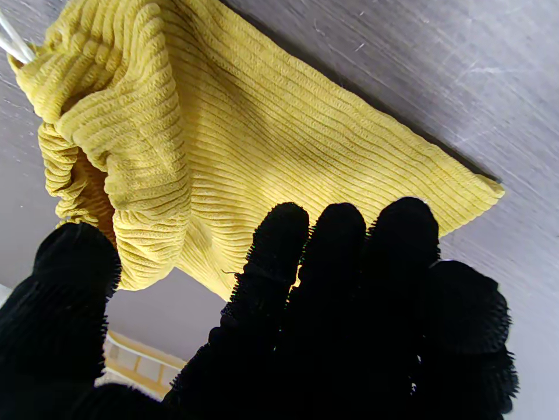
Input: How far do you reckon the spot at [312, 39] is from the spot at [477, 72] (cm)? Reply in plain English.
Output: Straight-line distance, the spot at [312, 39] to the spot at [477, 72]: 6 cm.
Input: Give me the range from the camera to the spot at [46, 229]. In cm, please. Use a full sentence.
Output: Relative to the camera, the spot at [46, 229] sits at a depth of 27 cm.
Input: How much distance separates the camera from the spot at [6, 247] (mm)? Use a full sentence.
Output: Relative to the camera, the spot at [6, 247] sits at a depth of 316 mm.
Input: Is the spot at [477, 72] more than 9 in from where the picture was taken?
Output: No
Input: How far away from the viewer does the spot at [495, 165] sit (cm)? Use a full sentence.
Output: The spot at [495, 165] lies at roughly 13 cm from the camera.
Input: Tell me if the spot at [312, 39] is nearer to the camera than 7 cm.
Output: No
